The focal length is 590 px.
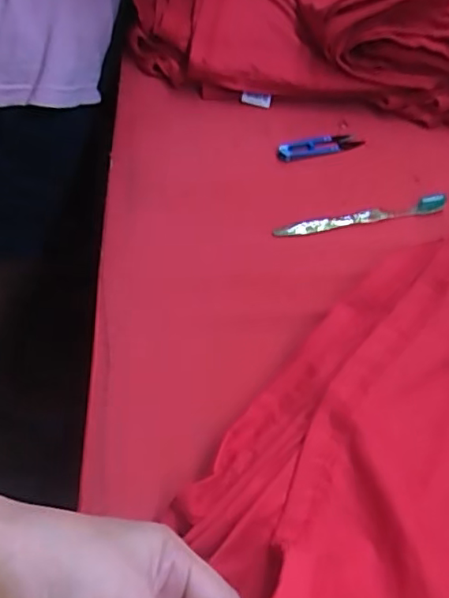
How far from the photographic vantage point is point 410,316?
0.459 m

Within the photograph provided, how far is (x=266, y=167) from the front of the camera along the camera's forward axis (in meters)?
0.612

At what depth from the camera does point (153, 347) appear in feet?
1.529

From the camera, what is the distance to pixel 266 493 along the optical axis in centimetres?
36.4

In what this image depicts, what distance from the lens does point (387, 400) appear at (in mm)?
411

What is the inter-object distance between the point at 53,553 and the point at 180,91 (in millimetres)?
560

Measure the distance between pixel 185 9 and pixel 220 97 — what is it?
0.367 ft

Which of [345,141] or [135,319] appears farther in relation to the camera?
[345,141]

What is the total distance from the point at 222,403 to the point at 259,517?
0.095 metres

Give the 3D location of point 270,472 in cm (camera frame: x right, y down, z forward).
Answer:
(2.9, 11.1, 37.8)

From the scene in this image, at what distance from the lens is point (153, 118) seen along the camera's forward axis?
2.141 feet

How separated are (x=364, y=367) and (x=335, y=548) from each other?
129 mm

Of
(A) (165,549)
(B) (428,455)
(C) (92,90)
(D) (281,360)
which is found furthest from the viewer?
(C) (92,90)

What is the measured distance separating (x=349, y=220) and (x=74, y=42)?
0.364 m

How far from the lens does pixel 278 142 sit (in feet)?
2.117

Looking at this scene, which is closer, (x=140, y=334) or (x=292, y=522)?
(x=292, y=522)

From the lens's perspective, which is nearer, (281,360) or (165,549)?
(165,549)

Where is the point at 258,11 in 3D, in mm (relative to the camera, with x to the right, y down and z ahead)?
(39, -326, 668)

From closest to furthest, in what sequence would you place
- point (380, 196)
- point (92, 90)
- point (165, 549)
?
point (165, 549) → point (380, 196) → point (92, 90)

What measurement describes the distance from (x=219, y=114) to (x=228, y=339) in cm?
30.9

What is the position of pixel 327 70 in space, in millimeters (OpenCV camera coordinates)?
(115, -254, 654)

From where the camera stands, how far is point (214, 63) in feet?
2.152

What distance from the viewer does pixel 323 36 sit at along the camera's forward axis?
0.632 meters
